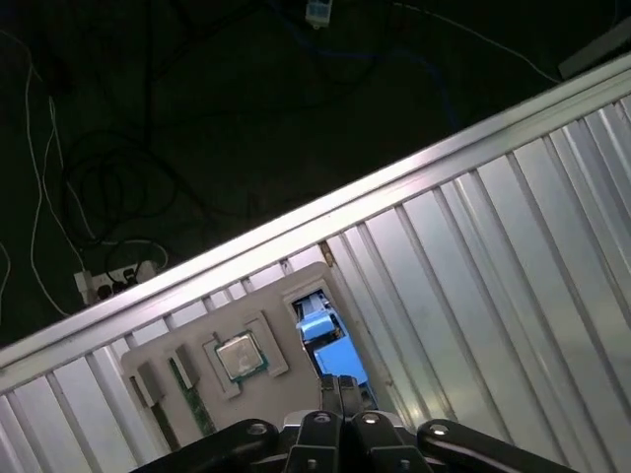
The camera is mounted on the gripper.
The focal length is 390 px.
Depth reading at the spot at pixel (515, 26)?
122.9 centimeters
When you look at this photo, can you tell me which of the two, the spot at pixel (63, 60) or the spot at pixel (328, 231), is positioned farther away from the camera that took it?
The spot at pixel (63, 60)
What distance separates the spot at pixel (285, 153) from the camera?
119.5 centimeters
